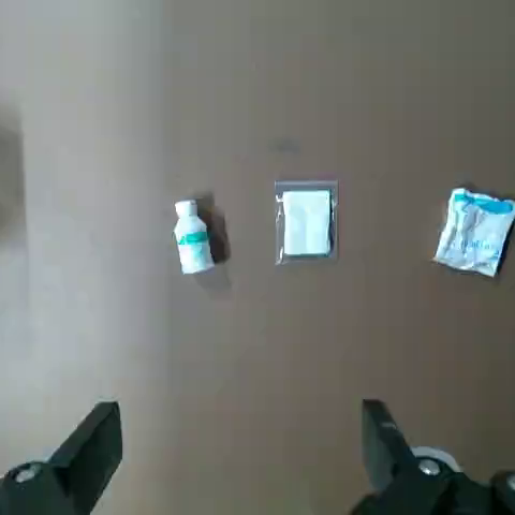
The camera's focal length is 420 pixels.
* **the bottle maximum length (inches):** 3.9
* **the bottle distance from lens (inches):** 22.4
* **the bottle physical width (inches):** 1.7
